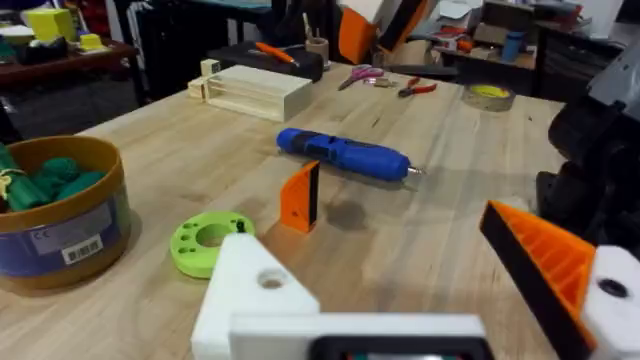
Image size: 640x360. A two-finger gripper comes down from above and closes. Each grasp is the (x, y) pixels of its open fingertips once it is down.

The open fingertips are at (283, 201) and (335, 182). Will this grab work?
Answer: Yes

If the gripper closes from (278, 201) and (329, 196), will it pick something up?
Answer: No

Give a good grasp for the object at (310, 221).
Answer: [[276, 191], [326, 188]]

